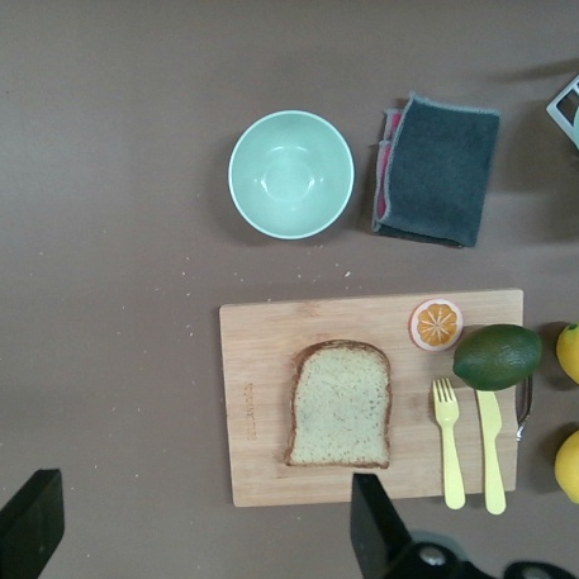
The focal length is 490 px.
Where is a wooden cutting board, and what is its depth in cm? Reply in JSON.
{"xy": [261, 335], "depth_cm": 53.6}
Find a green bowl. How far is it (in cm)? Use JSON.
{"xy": [289, 161], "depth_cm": 49.9}
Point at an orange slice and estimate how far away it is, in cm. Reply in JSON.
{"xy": [436, 322], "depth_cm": 52.6}
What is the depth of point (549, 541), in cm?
58.7
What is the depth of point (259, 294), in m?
0.542
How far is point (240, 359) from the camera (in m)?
0.540
